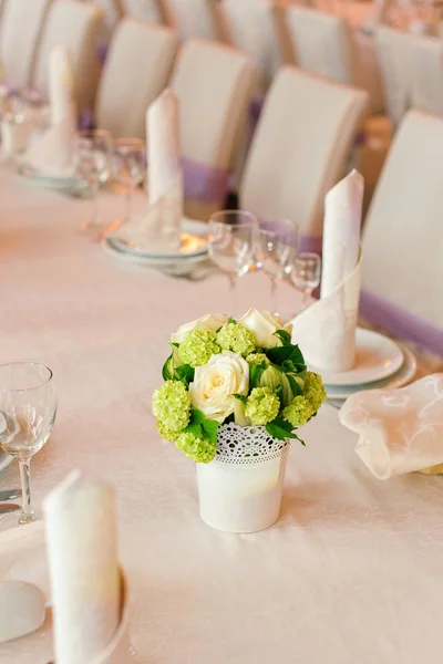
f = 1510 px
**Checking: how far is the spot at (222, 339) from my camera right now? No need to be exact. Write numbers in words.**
One hundred sixty-six centimetres

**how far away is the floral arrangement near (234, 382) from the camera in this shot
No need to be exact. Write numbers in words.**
One hundred sixty-three centimetres

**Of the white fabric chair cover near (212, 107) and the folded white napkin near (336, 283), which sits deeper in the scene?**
The white fabric chair cover

